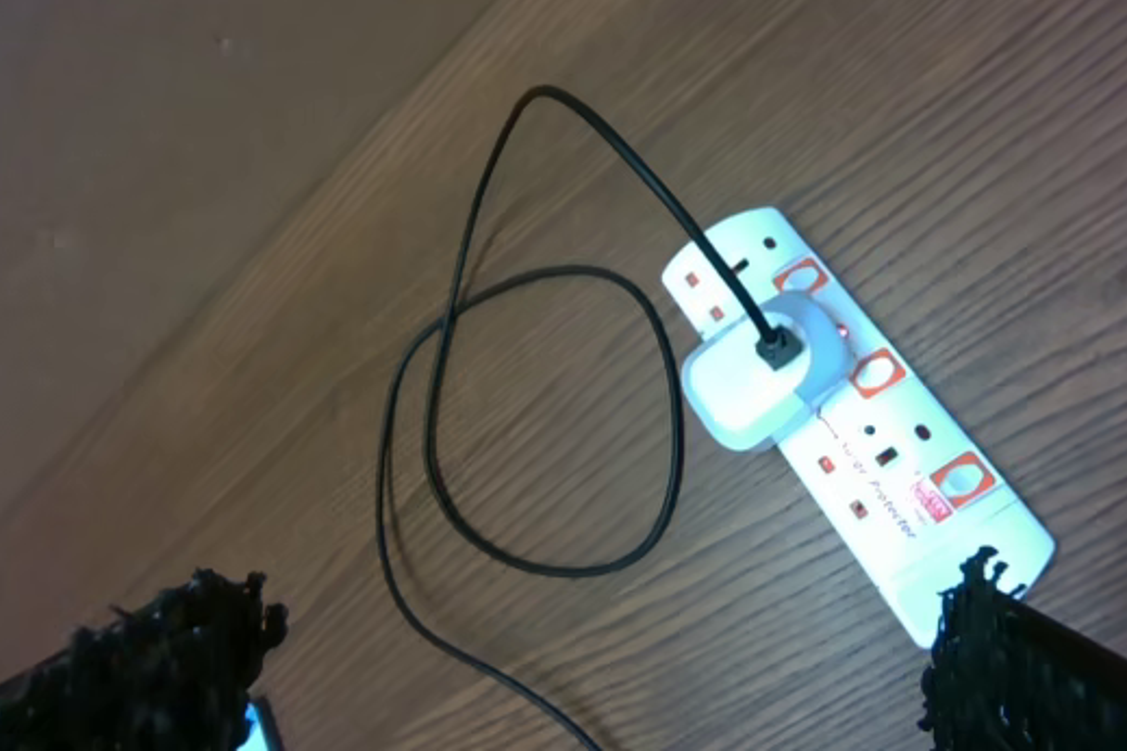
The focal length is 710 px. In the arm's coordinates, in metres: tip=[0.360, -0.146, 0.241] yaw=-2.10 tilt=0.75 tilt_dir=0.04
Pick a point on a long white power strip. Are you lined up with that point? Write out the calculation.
Long white power strip: pixel (906, 487)
Spot straight below the gripper: (850, 533)
Offset right in the image: about 0.024 m
Offset up in the image: about 0.019 m
Image right, in the arm's axes = (cos(yaw), sin(yaw)) = (cos(-2.10), sin(-2.10)) = (-0.505, -0.863)
Image up, in the arm's axes = (-sin(yaw), cos(yaw)) = (0.863, -0.505)
Move = offset right * image right + offset up * image up = 0.024 * (-0.505, -0.863) + 0.019 * (0.863, -0.505) = (0.004, -0.030) m
Target = tip + move = (0.360, -0.146) + (0.004, -0.030) = (0.364, -0.176) m
Length of the move = sqrt(0.004^2 + (-0.030)^2) = 0.030 m
Lined up (within 0.02 m)? 0.030 >= 0.02, so no
